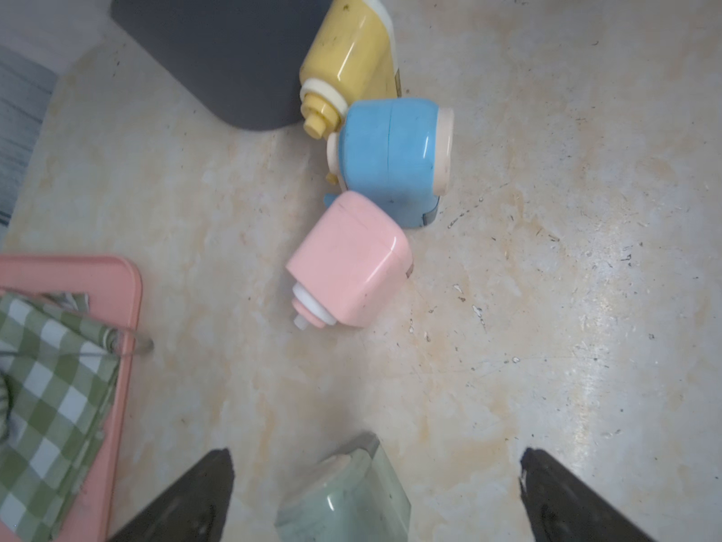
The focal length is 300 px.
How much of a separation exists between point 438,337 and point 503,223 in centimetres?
10.3

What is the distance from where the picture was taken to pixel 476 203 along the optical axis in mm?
258

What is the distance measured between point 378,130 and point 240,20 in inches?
5.01

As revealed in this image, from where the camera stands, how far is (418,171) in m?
0.19

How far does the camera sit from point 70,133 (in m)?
0.38

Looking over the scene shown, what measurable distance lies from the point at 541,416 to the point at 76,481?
0.40m

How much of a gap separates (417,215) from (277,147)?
0.526ft

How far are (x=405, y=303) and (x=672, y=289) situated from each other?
0.19 m

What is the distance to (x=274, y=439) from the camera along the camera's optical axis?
0.836 ft

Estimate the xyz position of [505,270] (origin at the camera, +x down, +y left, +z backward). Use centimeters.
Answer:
(0.0, -11.7, -24.3)

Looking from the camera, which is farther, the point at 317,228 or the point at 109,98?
the point at 109,98

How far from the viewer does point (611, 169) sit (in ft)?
0.79

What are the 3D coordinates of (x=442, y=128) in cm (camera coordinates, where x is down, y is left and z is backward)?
(-7.9, -4.9, -18.4)

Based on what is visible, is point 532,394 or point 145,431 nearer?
point 532,394

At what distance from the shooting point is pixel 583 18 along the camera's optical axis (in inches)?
10.39

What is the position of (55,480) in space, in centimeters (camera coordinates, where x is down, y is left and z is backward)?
(17.6, 27.5, -26.9)

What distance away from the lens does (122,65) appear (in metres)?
0.37

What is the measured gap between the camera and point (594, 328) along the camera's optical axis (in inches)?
8.70

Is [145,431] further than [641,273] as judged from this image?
Yes

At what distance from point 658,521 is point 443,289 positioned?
202mm

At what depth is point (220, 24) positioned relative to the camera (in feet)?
0.71

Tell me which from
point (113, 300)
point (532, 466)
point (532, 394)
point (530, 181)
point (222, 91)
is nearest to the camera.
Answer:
point (532, 466)

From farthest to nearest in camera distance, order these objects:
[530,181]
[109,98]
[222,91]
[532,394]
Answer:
[109,98] > [222,91] > [530,181] > [532,394]
